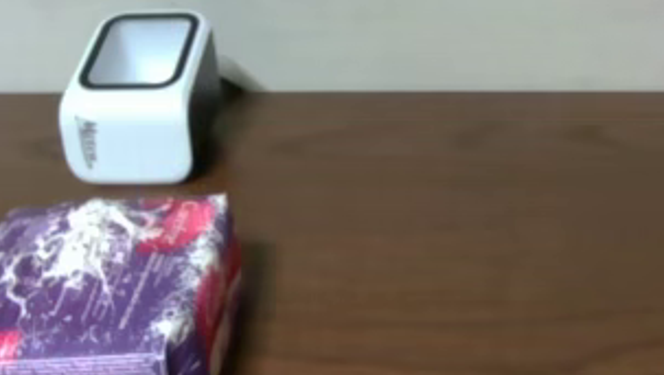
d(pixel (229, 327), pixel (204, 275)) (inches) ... 1.4
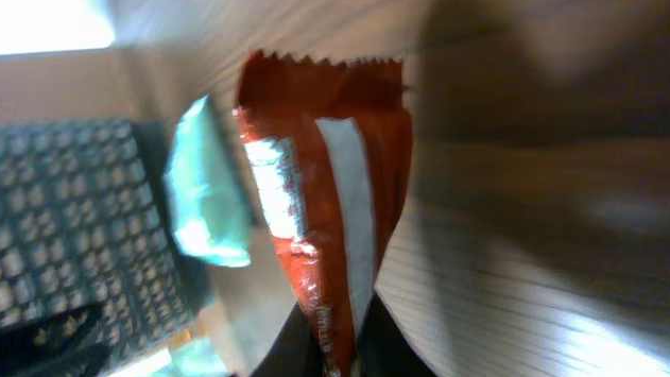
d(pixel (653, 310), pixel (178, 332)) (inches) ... 23.1
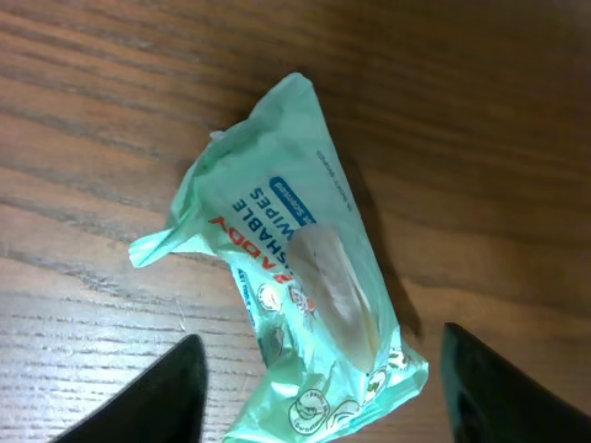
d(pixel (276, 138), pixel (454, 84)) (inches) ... 3.5
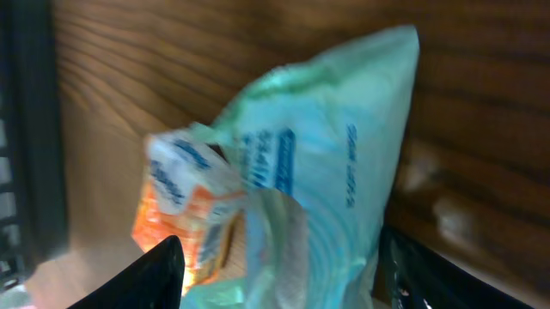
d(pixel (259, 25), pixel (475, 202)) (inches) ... 4.1
